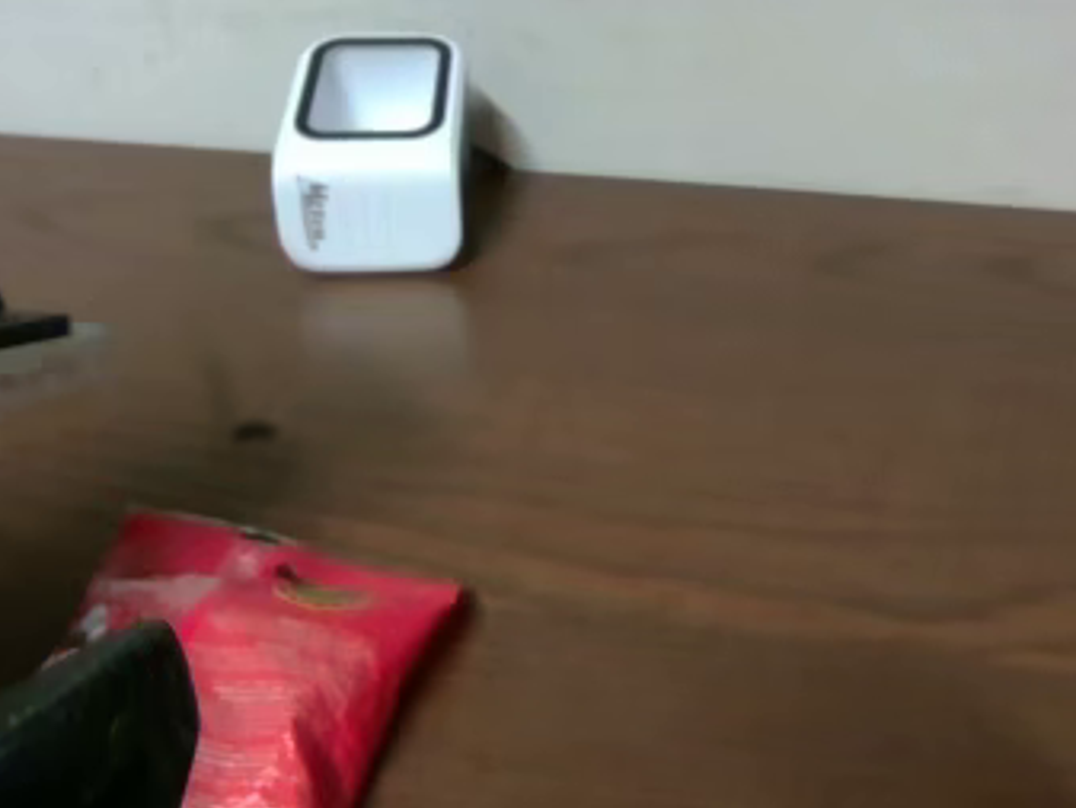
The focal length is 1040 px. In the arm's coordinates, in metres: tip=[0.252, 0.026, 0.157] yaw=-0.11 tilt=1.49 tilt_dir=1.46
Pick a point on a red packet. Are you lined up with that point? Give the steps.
Red packet: pixel (304, 627)
Going straight down, the gripper lands: below the image
Gap right in the image ~ -0.103 m
Gap up in the image ~ 0.132 m
Image right, in the arm's axes = (cos(yaw), sin(yaw)) = (cos(-0.11), sin(-0.11)) = (0.994, -0.110)
Image up, in the arm's axes = (-sin(yaw), cos(yaw)) = (0.110, 0.994)
Move = gap right * image right + gap up * image up = -0.103 * (0.994, -0.110) + 0.132 * (0.110, 0.994) = (-0.088, 0.143) m
New position = tip + move = (0.252, 0.026) + (-0.088, 0.143) = (0.164, 0.169) m
Distance to move = sqrt((-0.088)**2 + 0.143**2) = 0.168 m
Lined up (within 0.02 m)? 0.168 >= 0.02, so no
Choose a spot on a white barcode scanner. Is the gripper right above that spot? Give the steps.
White barcode scanner: pixel (368, 154)
Going straight down, the gripper lands: below the image
Gap right in the image ~ -0.155 m
Gap up in the image ~ 0.390 m
Image right, in the arm's axes = (cos(yaw), sin(yaw)) = (cos(-0.11), sin(-0.11)) = (0.994, -0.110)
Image up, in the arm's axes = (-sin(yaw), cos(yaw)) = (0.110, 0.994)
Move = gap right * image right + gap up * image up = -0.155 * (0.994, -0.110) + 0.390 * (0.110, 0.994) = (-0.111, 0.405) m
New position = tip + move = (0.252, 0.026) + (-0.111, 0.405) = (0.141, 0.431) m
Distance to move = sqrt((-0.111)**2 + 0.405**2) = 0.420 m
Lined up (within 0.02 m)? 0.420 >= 0.02, so no
